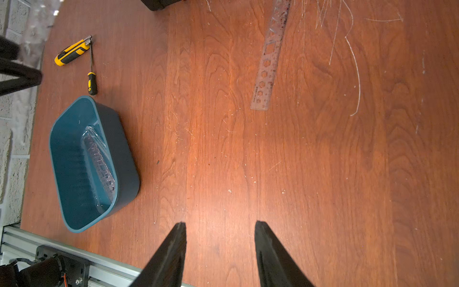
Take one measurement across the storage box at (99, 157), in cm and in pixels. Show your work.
Actual span ≈ 17.2 cm
Opposite edges: (53, 173), (129, 148)
Apparent span = √((129 - 53)² + (173 - 148)²) = 80 px
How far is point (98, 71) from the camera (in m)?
0.418
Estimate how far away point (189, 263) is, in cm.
29.0
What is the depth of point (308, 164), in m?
0.248
